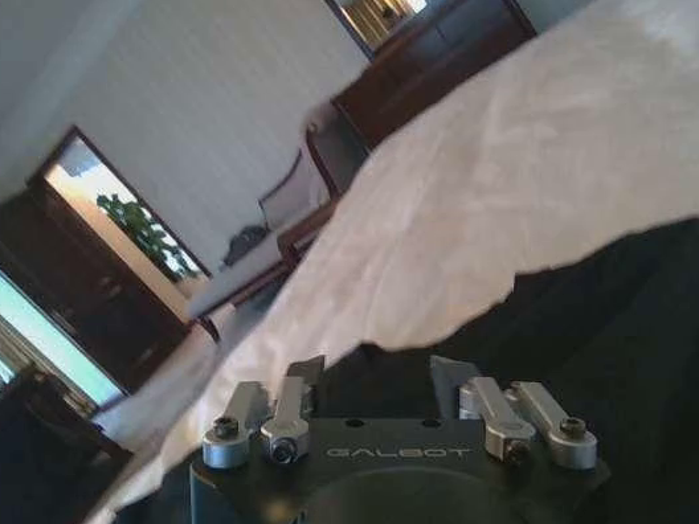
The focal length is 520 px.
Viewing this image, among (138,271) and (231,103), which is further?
(138,271)

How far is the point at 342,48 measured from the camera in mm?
3466

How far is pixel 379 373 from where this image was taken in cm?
46.0

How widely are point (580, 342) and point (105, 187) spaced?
17.327ft

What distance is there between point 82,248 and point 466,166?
4.88 m

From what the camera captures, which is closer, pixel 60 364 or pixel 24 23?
pixel 24 23

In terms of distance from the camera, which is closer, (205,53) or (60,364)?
(205,53)

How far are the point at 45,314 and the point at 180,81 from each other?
7.484 feet

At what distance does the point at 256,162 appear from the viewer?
405.3 centimetres

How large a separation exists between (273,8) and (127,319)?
3120 mm

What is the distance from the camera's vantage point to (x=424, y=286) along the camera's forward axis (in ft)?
1.77

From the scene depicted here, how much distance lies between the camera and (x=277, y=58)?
142.41 inches

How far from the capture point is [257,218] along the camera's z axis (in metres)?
4.30

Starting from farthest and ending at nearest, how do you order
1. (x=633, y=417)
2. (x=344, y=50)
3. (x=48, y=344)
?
(x=48, y=344), (x=344, y=50), (x=633, y=417)

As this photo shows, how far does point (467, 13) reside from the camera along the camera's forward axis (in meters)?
2.75

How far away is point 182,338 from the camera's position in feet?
17.20

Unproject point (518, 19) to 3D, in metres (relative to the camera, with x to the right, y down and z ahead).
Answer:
(0.893, -1.285, 2.701)

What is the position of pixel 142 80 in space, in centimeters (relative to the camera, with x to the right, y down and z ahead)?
(-159.4, -140.3, 397.4)

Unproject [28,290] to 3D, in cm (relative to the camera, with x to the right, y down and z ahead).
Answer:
(-270.4, 24.0, 437.4)

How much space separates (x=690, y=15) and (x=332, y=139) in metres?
2.75

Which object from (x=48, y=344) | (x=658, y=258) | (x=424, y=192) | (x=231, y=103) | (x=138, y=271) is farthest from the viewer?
(x=138, y=271)

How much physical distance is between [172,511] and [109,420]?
14.623ft

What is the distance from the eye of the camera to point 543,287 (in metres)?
0.38
